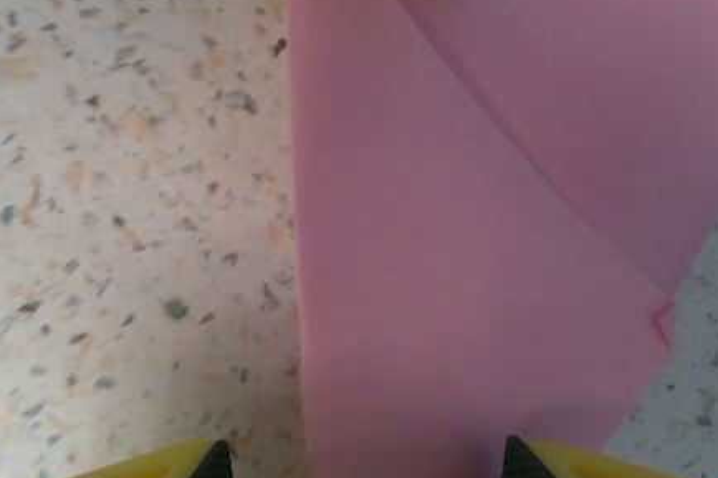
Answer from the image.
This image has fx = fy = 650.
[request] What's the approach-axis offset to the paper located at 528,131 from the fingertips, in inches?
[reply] Close to 1.8 in.
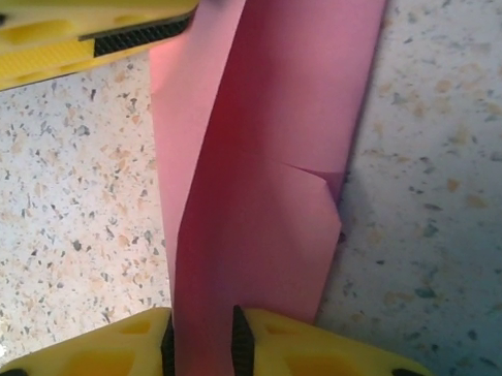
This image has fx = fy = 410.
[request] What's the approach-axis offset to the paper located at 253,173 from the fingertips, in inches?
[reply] Close to 0.6 in.
